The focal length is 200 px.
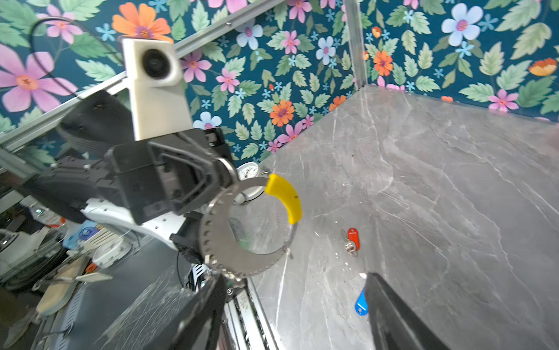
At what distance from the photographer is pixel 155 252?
0.631 meters

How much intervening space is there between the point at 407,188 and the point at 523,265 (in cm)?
20.3

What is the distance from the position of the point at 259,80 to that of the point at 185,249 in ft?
1.740

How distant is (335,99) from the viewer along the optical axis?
2.797 ft

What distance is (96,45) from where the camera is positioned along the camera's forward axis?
19.34 inches

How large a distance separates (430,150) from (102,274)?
0.962m

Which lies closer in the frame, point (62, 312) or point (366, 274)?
point (366, 274)

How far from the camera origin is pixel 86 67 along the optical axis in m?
0.503

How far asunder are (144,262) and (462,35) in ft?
3.411

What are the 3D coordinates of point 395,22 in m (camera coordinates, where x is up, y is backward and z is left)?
(0.452, -0.592, -0.368)

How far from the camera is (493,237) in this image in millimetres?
314

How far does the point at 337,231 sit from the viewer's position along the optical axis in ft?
1.442

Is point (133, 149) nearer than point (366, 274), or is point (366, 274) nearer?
point (133, 149)

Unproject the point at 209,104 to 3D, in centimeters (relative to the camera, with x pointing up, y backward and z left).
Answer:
(21.2, -65.3, 22.0)

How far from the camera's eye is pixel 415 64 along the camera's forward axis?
1.996 ft

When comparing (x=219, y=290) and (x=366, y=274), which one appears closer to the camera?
(x=219, y=290)

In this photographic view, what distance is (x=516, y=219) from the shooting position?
0.314 m

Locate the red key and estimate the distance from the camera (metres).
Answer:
(353, 237), 0.413 metres
